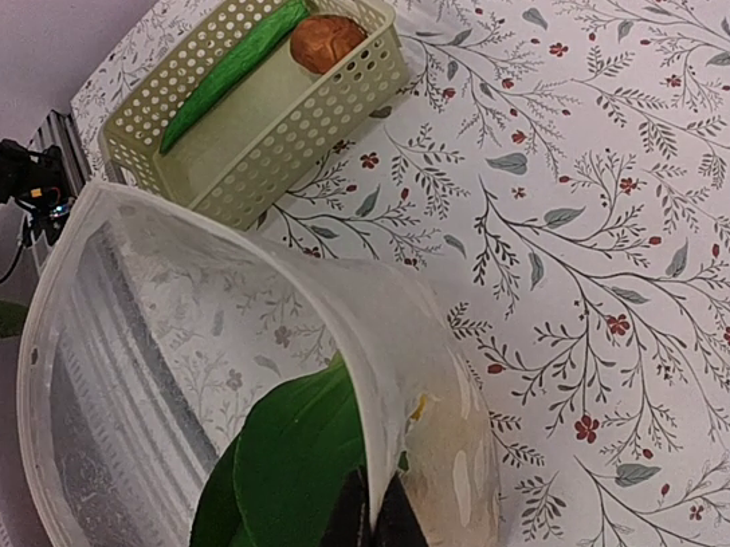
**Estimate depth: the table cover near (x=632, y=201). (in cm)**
29.9 cm

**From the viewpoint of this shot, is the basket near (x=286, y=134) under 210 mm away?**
no

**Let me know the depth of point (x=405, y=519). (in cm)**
7.3 cm

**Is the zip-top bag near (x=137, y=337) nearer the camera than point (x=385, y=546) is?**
no

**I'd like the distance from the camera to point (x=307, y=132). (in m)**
0.369 m

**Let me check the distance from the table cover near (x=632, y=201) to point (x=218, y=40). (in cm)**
44.1 cm

